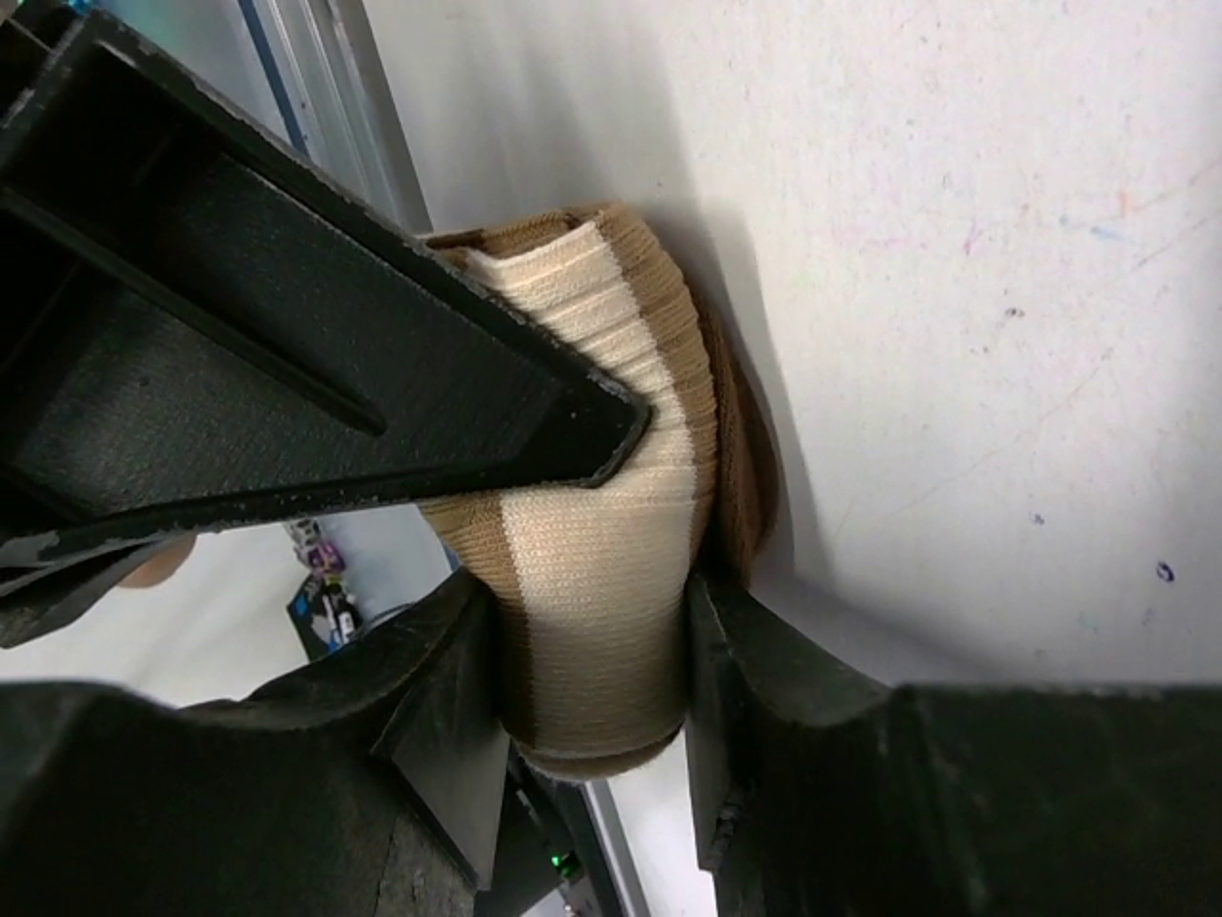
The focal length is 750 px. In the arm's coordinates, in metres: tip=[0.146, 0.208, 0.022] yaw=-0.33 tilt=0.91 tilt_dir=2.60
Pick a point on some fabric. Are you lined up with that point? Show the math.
Fabric: at (587, 568)
Going straight down, the gripper lands at: (665, 510)
Gap right in the image: about 0.026 m, after correcting for the viewing angle (in raw pixels, the point is left of the landing spot)
Gap up in the image: about 0.031 m, after correcting for the viewing angle (in raw pixels, the point is below the landing spot)
Image right, in the arm's axes = (cos(yaw), sin(yaw)) = (cos(-0.33), sin(-0.33)) = (0.946, -0.324)
Image up, in the arm's axes = (-sin(yaw), cos(yaw)) = (0.324, 0.946)
Move = gap right * image right + gap up * image up = 0.026 * (0.946, -0.324) + 0.031 * (0.324, 0.946) = (0.035, 0.021) m
Target = tip + move = (0.146, 0.208) + (0.035, 0.021) = (0.181, 0.229) m
Distance to move = sqrt(0.035^2 + 0.021^2) = 0.041 m
Lined up (within 0.02 m)? 0.041 >= 0.02, so no
